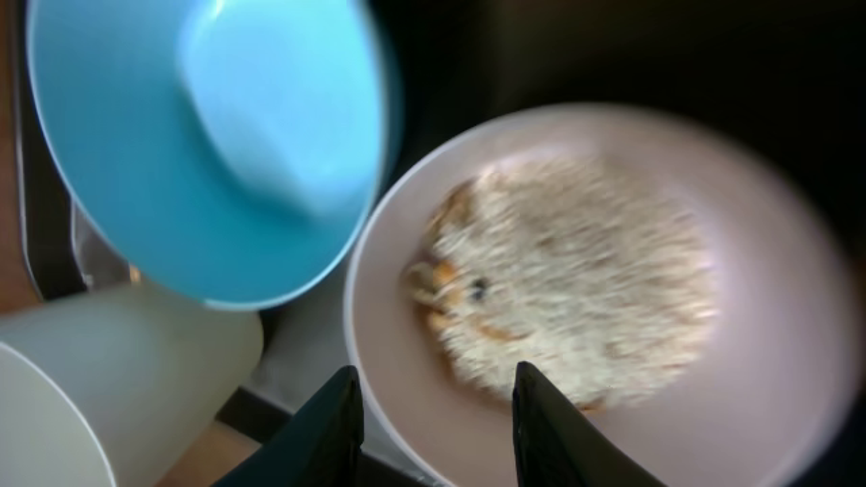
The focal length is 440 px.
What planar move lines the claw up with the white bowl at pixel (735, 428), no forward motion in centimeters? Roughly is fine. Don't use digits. right ten centimetres, down four centimetres
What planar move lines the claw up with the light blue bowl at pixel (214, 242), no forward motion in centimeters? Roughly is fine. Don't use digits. left eight centimetres, up zero centimetres
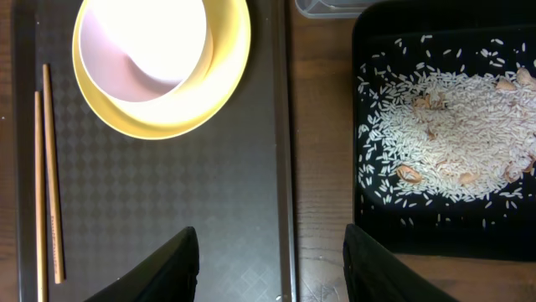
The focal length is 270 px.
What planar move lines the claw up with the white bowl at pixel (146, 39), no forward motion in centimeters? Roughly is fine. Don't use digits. left twelve centimetres, up six centimetres
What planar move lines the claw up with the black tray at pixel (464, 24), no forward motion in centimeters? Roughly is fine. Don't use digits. right sixteen centimetres, up seven centimetres
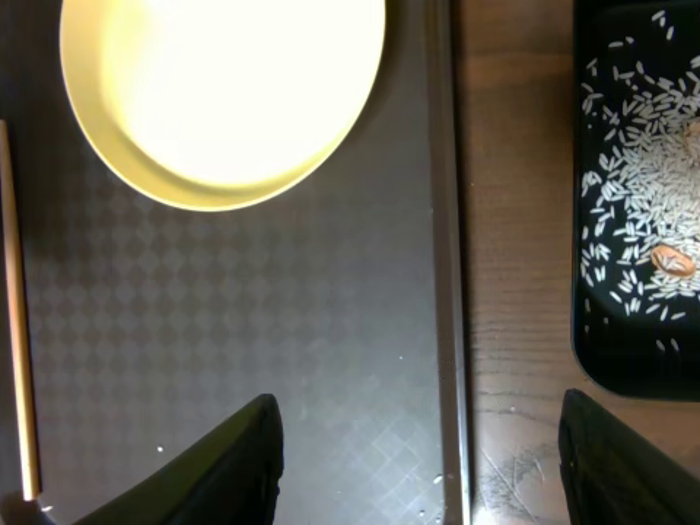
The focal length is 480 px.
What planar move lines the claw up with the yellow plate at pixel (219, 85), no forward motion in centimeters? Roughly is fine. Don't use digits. left eleven centimetres, up five centimetres
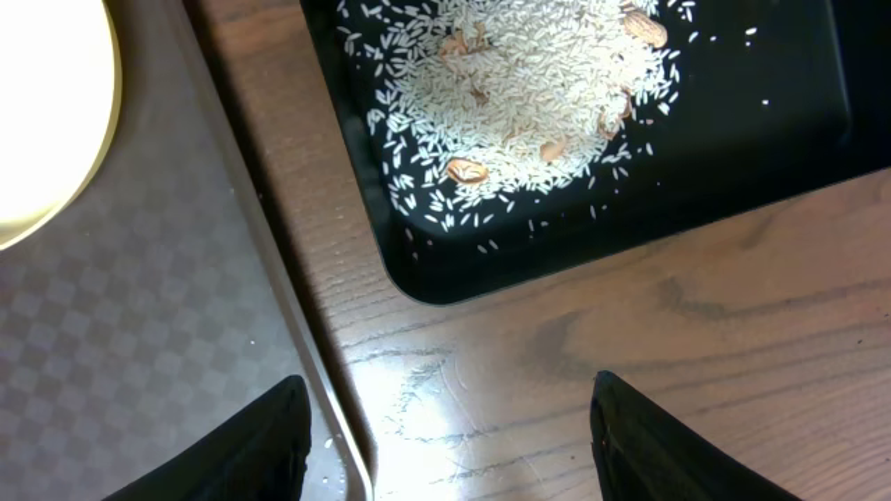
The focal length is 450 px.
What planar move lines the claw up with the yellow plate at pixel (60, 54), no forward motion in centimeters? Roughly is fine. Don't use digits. left eighteen centimetres, up seven centimetres
